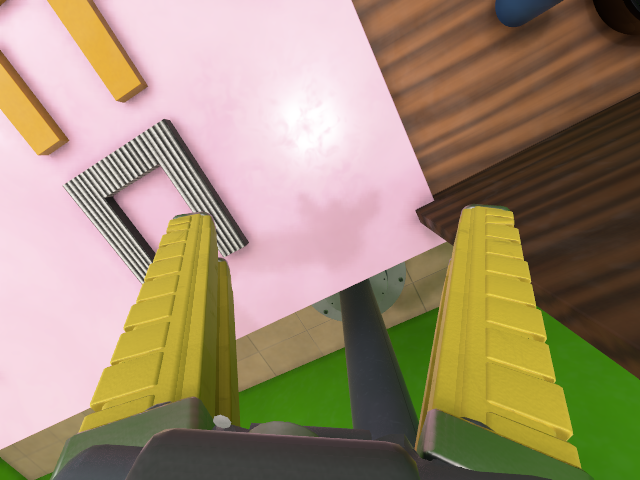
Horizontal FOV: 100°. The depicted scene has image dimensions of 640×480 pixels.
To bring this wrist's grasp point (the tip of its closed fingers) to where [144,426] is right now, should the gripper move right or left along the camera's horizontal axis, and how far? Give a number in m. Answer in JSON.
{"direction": "left", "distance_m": 0.042}

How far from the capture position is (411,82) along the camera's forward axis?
484 mm

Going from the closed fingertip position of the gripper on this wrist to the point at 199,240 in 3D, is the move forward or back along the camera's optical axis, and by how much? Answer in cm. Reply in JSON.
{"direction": "back", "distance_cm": 3.0}

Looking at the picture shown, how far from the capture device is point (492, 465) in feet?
0.146

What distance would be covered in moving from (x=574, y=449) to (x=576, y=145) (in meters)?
0.542

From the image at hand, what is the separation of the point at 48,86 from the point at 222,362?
25.47 inches

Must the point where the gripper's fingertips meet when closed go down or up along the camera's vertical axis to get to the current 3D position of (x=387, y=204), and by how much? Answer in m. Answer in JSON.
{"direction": "up", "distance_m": 0.070}

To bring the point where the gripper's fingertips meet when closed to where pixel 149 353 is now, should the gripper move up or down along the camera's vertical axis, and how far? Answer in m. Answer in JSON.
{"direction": "down", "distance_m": 0.028}

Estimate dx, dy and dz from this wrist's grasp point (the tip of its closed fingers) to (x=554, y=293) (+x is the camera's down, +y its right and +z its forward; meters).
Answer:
(0.039, 0.172, 0.059)

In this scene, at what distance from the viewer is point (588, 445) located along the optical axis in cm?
71.7

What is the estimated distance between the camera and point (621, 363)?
0.550ft

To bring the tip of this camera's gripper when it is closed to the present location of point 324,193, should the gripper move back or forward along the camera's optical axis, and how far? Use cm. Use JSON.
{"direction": "forward", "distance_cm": 36.6}

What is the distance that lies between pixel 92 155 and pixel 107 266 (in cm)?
22.5

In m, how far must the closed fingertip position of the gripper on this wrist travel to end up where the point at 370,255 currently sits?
0.415

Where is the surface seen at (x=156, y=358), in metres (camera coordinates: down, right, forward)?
(0.030, -0.041, 0.068)

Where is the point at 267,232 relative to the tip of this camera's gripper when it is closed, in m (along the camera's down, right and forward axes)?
(-0.016, -0.112, 0.391)

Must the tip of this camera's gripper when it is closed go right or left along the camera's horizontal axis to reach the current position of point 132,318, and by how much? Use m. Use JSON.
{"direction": "left", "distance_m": 0.063}

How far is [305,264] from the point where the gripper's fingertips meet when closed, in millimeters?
415

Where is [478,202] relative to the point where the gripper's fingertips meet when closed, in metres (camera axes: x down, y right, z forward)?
(-0.059, 0.235, 0.263)

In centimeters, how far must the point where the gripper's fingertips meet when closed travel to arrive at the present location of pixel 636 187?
33.1
